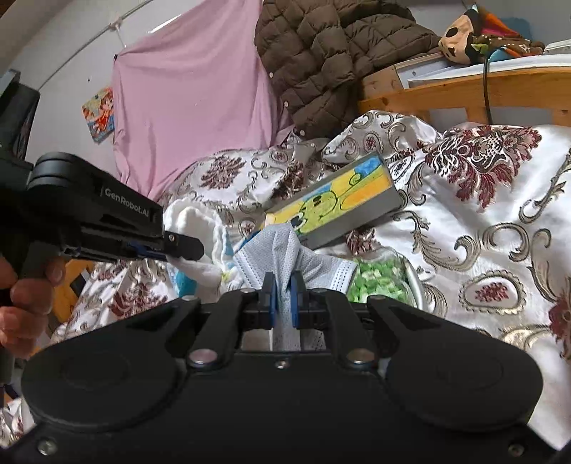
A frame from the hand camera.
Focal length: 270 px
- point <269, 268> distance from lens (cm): 14.5
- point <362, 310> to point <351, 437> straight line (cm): 6.2
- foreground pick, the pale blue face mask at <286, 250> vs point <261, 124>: pale blue face mask at <286, 250>
